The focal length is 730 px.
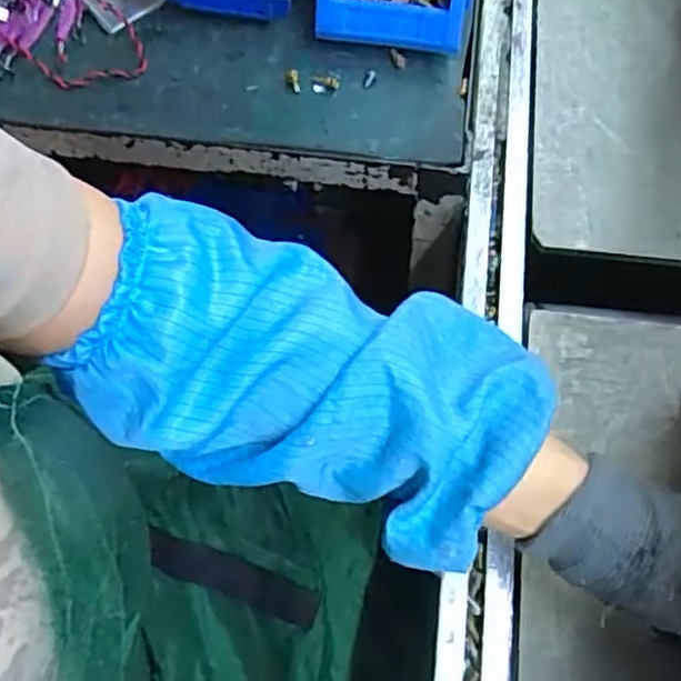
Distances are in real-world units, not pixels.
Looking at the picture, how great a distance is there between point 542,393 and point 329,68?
12.69 inches

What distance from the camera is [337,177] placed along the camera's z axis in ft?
1.713

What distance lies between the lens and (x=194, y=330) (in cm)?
29.8

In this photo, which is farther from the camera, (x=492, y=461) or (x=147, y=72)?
(x=147, y=72)

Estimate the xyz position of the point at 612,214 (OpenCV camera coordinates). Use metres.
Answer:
(0.195, -0.091, 0.505)

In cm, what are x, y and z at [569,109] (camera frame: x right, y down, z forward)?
(17.7, -17.9, 53.7)

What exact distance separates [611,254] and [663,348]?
76mm

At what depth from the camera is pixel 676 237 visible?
49.5 centimetres

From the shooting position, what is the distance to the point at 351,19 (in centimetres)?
50.6

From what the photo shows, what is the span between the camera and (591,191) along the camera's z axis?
51.3 centimetres

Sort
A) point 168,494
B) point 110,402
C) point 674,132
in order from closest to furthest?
point 110,402
point 168,494
point 674,132

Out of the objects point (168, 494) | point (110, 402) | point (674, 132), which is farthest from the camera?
point (674, 132)

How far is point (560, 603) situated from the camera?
406 mm

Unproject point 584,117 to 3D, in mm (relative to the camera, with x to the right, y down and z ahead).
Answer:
(188, -172, 534)

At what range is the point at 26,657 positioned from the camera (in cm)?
24.8

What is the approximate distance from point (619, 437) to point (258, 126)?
32.1 centimetres

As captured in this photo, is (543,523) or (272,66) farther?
(272,66)

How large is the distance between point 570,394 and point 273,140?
0.264 meters

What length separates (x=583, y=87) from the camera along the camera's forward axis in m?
0.542

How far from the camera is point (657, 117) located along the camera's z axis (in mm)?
534

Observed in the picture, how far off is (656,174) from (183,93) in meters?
0.355

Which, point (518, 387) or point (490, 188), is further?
point (490, 188)

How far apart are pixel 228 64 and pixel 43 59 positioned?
0.137m
